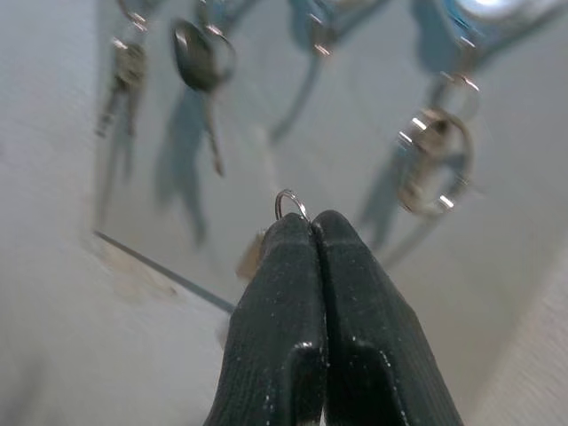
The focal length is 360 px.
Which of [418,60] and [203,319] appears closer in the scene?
[418,60]

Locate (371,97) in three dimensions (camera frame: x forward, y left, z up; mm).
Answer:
(156, -38, 48)

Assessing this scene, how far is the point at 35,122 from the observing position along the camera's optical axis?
0.997ft

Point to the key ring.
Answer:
(291,204)

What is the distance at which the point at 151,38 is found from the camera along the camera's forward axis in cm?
20.7

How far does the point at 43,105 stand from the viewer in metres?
0.292

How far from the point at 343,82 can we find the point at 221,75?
68 mm

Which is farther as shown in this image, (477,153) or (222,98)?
(222,98)

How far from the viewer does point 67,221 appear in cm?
31.4

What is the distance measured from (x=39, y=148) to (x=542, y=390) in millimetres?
381

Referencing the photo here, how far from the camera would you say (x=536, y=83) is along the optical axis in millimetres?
128

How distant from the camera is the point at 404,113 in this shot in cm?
15.1

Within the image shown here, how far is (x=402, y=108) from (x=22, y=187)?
0.355 m

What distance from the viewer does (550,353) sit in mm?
151

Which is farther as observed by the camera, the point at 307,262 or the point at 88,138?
the point at 88,138

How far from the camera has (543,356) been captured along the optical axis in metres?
0.153

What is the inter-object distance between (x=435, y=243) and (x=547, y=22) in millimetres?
89

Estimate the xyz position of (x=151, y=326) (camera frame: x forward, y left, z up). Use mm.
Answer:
(288, 106, -95)
